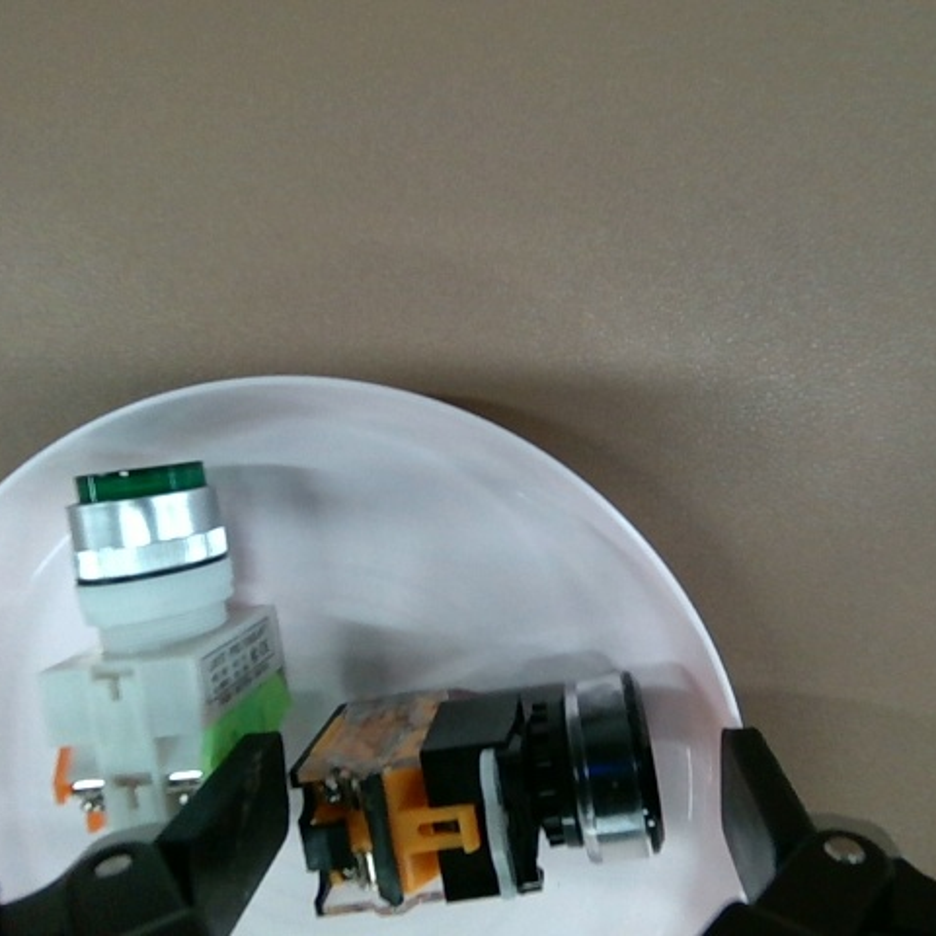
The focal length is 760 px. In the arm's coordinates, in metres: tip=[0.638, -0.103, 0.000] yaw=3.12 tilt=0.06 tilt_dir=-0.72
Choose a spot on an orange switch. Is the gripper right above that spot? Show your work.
Orange switch: at (478, 792)
Going straight down, the gripper lands at: (502, 745)
Gap right in the image ≈ -0.002 m
Gap up in the image ≈ 0.002 m
Image right, in the arm's axes = (cos(yaw), sin(yaw)) = (cos(3.12), sin(3.12)) = (-1.000, 0.022)
Image up, in the arm's axes = (-sin(yaw), cos(yaw)) = (-0.022, -1.000)
Move = gap right × image right + gap up × image up = -0.002 × (-1.000, 0.022) + 0.002 × (-0.022, -1.000) = (0.002, -0.002) m
Goal = tip + move = (0.638, -0.103) + (0.002, -0.002) = (0.640, -0.105) m
Length of the move = √(0.002² + (-0.002)²) = 0.003 m
Lined up (within 0.02 m)? 0.003 < 0.02, so yes
